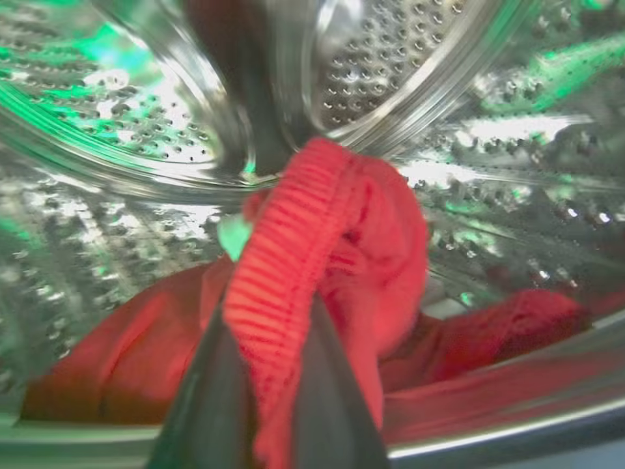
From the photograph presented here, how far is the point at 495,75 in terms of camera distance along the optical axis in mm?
299

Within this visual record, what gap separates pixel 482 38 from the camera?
0.962ft

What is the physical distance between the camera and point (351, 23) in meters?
0.279

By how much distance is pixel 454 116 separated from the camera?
12.94 inches

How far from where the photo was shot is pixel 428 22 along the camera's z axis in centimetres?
28.9

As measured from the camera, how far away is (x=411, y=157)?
0.353 m

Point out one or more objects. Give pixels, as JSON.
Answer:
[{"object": "red clothes", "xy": [331, 247]}, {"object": "steel drum", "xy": [124, 130]}]

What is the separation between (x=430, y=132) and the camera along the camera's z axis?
1.126 ft

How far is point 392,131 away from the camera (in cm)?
35.7
